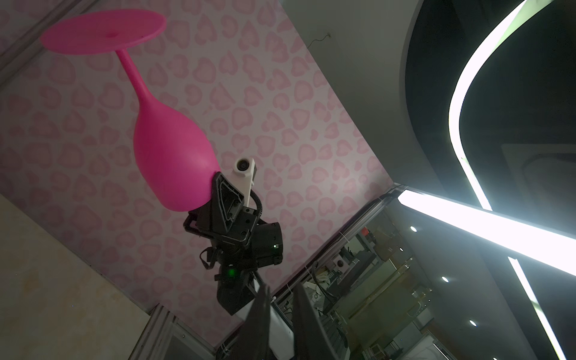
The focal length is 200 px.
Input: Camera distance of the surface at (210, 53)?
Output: 24.6 inches.
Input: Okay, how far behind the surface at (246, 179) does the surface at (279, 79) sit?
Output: 12.9 inches.
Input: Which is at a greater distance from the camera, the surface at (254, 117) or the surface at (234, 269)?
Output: The surface at (254, 117).
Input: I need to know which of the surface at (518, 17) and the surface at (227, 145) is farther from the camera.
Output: The surface at (518, 17).
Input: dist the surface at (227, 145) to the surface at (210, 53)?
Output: 10.6 inches.
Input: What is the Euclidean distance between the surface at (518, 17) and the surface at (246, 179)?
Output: 64.3 inches.
